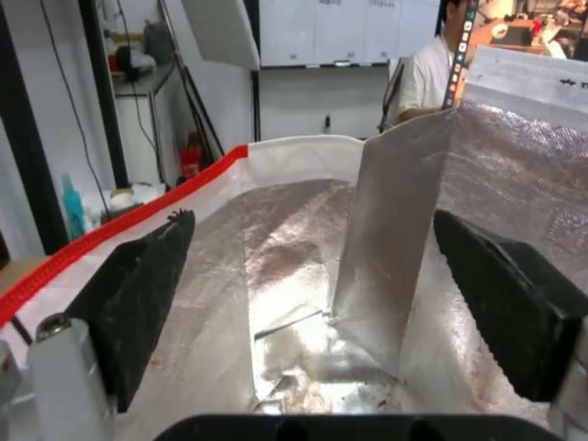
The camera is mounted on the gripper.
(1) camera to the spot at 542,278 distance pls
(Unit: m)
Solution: That's 0.080 m.
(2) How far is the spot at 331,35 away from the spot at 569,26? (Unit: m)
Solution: Around 1.897 m.
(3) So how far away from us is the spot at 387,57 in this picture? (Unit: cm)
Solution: Looks like 279.4 cm.
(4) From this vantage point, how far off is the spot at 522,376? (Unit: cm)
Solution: Maybe 8.2 cm.
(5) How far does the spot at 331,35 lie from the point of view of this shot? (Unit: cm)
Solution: It's 260.8 cm away.
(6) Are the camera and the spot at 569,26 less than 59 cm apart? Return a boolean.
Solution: False
